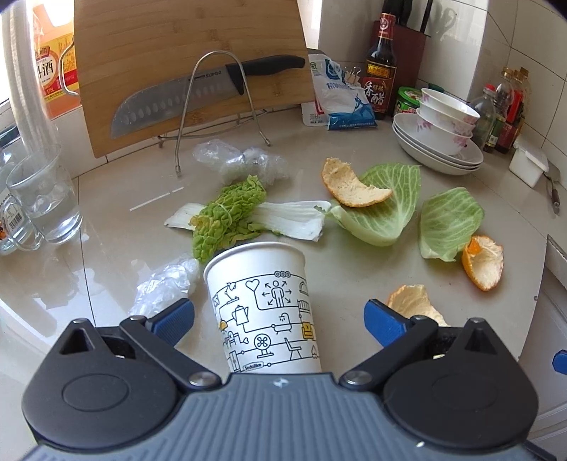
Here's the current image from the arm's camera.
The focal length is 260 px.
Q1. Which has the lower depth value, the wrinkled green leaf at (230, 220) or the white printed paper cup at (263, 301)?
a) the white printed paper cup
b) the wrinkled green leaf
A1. a)

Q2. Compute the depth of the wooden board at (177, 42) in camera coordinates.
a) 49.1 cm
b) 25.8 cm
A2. b)

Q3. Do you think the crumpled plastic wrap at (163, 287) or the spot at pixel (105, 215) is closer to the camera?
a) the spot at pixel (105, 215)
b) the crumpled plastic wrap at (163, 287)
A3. b)

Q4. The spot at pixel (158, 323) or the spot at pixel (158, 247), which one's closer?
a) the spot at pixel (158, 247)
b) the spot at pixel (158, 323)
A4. b)

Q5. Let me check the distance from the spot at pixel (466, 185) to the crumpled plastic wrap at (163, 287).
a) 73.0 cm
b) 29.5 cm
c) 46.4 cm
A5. c)

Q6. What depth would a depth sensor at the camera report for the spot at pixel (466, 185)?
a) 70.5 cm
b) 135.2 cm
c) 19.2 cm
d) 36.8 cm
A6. d)

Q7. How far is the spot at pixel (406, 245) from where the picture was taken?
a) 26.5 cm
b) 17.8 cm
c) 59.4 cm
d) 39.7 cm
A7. a)

